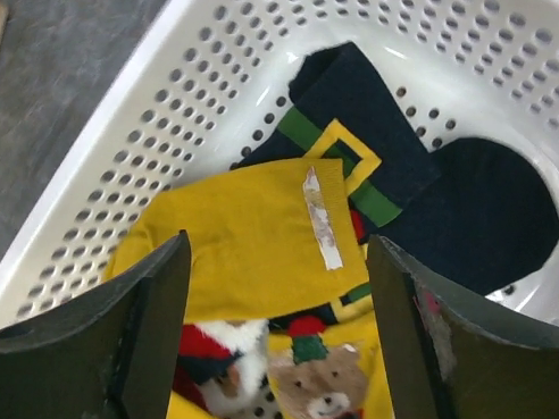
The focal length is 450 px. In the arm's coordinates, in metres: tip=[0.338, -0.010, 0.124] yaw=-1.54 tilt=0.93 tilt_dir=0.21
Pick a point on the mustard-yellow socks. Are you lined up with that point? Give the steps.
Mustard-yellow socks: pixel (253, 235)
Where the gripper would land if it went straight down: (320, 231)
Error right in the picture ≈ -0.036 m
Error up in the picture ≈ -0.003 m
Picture right, in the arm's axes = (cos(yaw), sin(yaw)) = (cos(-1.54), sin(-1.54)) = (0.031, -1.000)
Picture up, in the arm's axes = (-sin(yaw), cos(yaw)) = (1.000, 0.031)
Move = error right * picture right + error up * picture up = -0.036 * (0.031, -1.000) + (-0.003) * (1.000, 0.031) = (-0.004, 0.036) m
New position = tip + move = (0.338, -0.010) + (-0.004, 0.036) = (0.334, 0.026) m
Length of the move = sqrt((-0.004)^2 + 0.036^2) = 0.036 m
Lined up (within 0.02 m)? 0.036 >= 0.02, so no
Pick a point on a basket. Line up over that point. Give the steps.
Basket: pixel (151, 127)
Where the gripper would land if it went straight down: (320, 231)
Error right in the picture ≈ -0.076 m
Error up in the picture ≈ 0.052 m
Picture right, in the arm's axes = (cos(yaw), sin(yaw)) = (cos(-1.54), sin(-1.54)) = (0.031, -1.000)
Picture up, in the arm's axes = (-sin(yaw), cos(yaw)) = (1.000, 0.031)
Move = error right * picture right + error up * picture up = -0.076 * (0.031, -1.000) + 0.052 * (1.000, 0.031) = (0.050, 0.078) m
New position = tip + move = (0.338, -0.010) + (0.050, 0.078) = (0.388, 0.068) m
Length of the move = sqrt(0.050^2 + 0.078^2) = 0.093 m
Lined up to begin with (within 0.02 m)? 0.093 >= 0.02, so no
